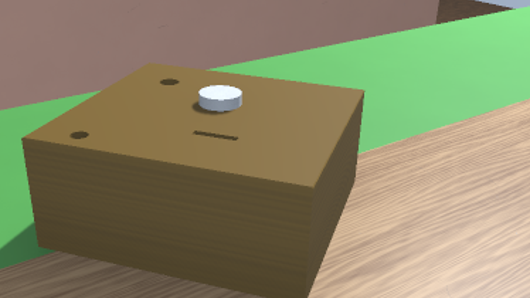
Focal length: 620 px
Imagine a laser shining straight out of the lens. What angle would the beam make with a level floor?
24 degrees
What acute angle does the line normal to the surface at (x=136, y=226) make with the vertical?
90 degrees
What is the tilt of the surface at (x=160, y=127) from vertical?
90 degrees
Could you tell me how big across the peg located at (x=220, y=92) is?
0.023 m
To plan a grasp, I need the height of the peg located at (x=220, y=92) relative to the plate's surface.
0.006 m
